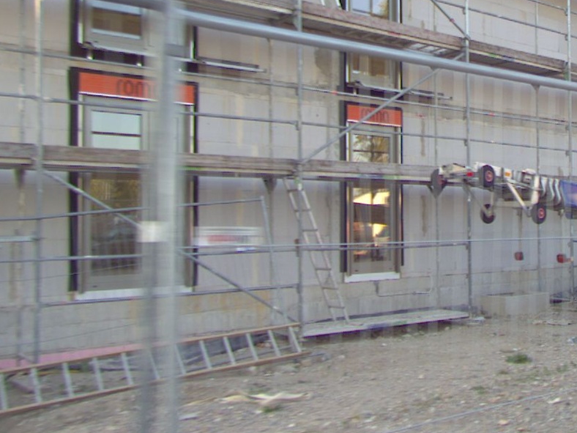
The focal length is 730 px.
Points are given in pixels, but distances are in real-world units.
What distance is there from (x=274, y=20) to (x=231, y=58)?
8.18m

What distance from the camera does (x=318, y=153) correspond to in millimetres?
10934

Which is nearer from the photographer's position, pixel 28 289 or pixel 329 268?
pixel 28 289

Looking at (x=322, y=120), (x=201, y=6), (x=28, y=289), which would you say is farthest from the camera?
(x=322, y=120)

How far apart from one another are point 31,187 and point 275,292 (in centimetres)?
346

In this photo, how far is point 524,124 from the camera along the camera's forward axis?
1334cm

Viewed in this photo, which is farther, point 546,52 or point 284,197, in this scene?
point 546,52

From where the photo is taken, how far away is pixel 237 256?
10201 millimetres

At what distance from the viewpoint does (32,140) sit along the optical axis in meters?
8.93

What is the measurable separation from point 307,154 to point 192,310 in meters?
2.49

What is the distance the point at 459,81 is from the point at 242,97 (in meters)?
4.27

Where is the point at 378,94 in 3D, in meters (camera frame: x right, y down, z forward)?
(1.27, -1.65, 10.05)

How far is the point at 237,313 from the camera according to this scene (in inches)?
399

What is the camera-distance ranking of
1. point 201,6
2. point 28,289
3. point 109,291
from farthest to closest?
1. point 109,291
2. point 28,289
3. point 201,6

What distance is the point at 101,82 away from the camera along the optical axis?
9.25 m

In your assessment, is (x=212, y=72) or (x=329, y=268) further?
(x=329, y=268)

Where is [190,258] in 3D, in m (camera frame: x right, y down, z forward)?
(-1.23, 0.52, 9.72)

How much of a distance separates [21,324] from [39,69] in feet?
9.28

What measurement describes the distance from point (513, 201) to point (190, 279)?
4.31 m

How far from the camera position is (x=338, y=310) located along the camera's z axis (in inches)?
425

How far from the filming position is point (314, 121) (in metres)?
10.8

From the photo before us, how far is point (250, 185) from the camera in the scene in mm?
10377

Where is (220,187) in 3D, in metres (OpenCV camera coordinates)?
(-0.89, -0.39, 10.14)
